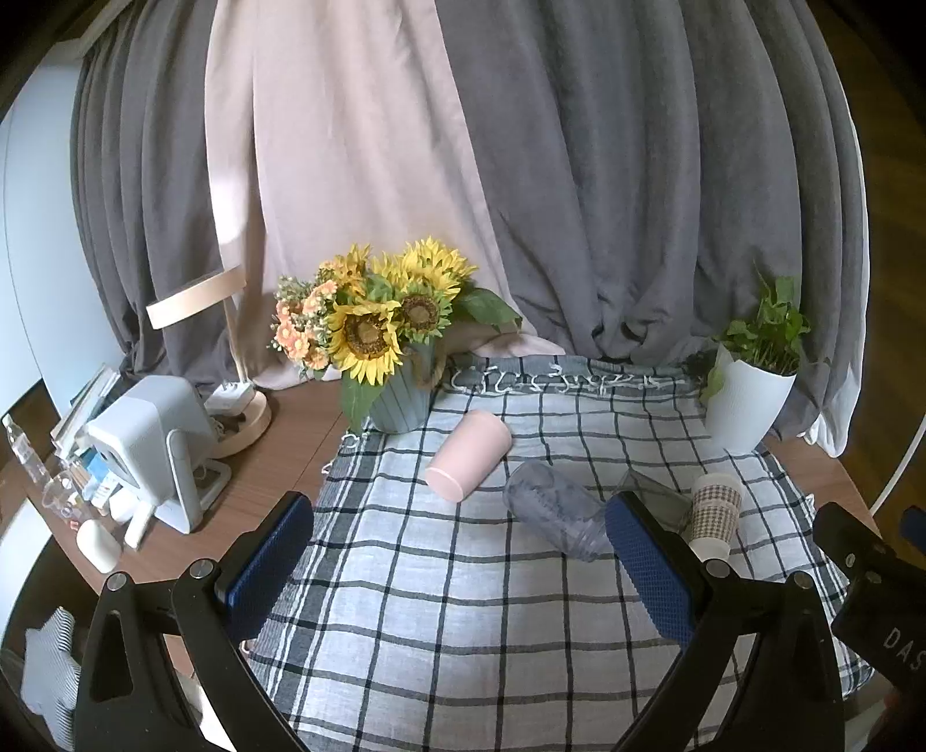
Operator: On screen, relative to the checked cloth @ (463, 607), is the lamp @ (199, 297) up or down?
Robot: up
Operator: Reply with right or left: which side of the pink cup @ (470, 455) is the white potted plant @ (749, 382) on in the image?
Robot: right
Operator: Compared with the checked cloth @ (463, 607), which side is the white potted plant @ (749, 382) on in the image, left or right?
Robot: right
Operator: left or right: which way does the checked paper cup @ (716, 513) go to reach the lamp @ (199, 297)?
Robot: left
